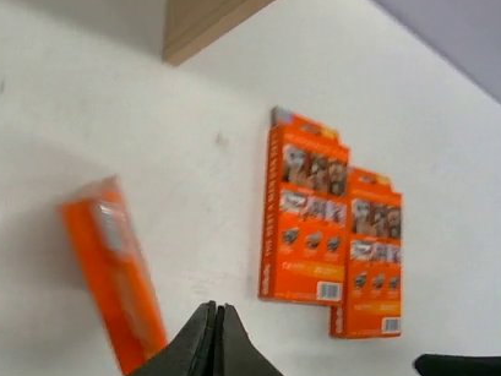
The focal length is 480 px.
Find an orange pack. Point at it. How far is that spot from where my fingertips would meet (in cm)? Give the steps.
Where the fingertips would meet: at (220, 312), depth ≈ 14.9 cm
Orange pack: at (368, 312), depth ≈ 54.1 cm
Ahead = object depth - fingertip depth = 54.1 - 14.9 = 39.2 cm
Right of the fingertips ≈ 15.3 cm
Down from the fingertips ≈ 4.6 cm
Total distance = sqrt(ahead^2 + right^2 + down^2) = sqrt(39.2^2 + 15.3^2 + 4.6^2) = 42.3 cm
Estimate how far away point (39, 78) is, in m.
0.360
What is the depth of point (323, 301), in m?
0.500
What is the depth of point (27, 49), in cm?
35.5
